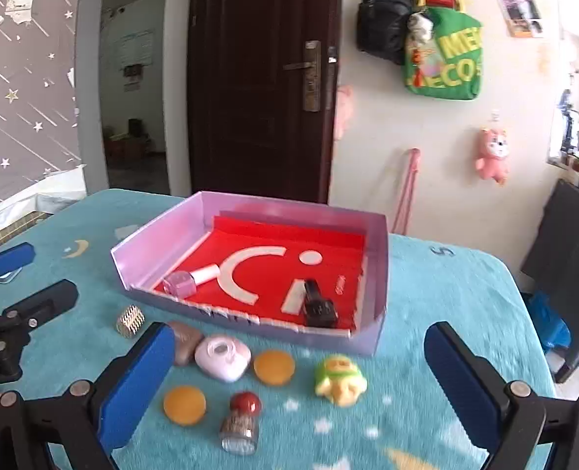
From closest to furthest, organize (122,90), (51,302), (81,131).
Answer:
1. (51,302)
2. (81,131)
3. (122,90)

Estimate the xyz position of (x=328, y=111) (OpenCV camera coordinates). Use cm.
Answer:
(13.5, -43.1, 98.7)

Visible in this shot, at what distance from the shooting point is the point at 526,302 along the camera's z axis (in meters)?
1.25

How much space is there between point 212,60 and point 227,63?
0.11 m

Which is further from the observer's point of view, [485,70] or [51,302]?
[485,70]

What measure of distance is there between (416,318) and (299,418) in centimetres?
19.0

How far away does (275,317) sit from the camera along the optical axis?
13.16 inches

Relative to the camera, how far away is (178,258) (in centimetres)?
43.4

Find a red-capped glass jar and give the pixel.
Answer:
(242, 423)

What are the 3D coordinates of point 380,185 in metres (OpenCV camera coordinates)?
(0.424, -0.232, 1.351)

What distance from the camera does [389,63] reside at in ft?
3.56

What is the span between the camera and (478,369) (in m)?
0.07

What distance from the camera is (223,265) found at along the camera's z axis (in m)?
0.42

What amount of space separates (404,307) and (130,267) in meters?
0.35

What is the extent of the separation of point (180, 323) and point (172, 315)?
1.55 inches

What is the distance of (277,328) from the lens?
0.912ft

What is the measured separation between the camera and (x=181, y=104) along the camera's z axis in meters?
1.45

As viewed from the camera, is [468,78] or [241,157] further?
[241,157]
